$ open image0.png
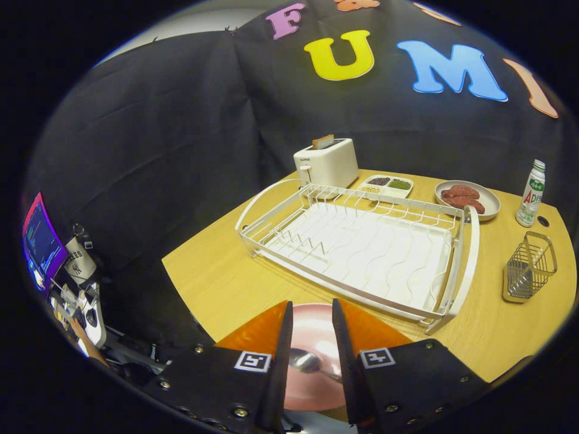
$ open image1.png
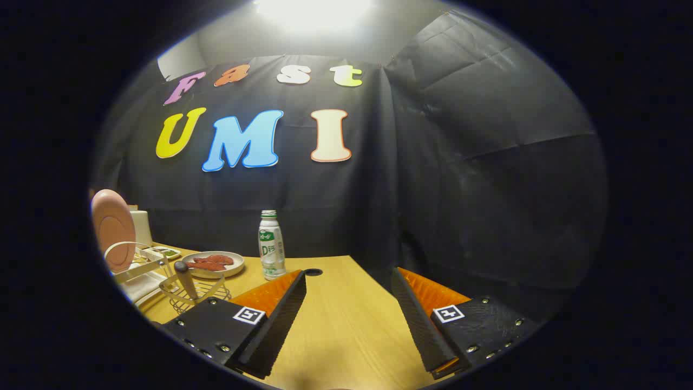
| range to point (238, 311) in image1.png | 61 millimeters |
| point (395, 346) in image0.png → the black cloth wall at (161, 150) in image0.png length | 995 millimeters |
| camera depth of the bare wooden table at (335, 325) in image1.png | 179 millimeters |
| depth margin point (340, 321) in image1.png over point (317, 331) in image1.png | 26 millimeters |
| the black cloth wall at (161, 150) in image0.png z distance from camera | 712 millimeters |
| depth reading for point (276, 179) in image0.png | 1172 millimeters |
